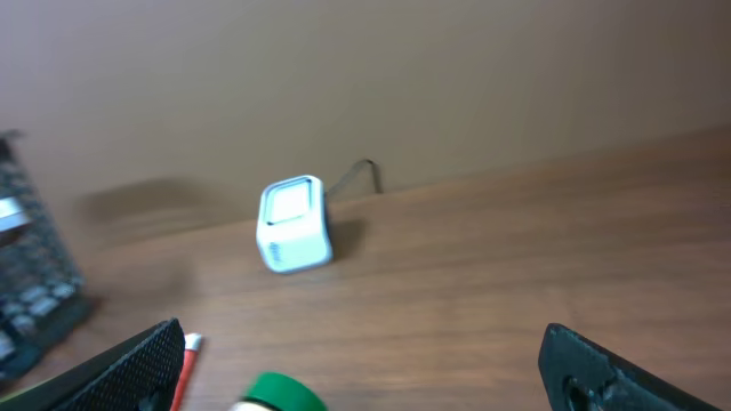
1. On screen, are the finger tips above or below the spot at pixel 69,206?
Below.
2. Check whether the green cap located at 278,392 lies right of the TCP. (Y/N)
N.
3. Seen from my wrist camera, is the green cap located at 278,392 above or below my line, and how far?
14.2 cm down.
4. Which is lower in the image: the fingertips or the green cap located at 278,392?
The green cap located at 278,392.
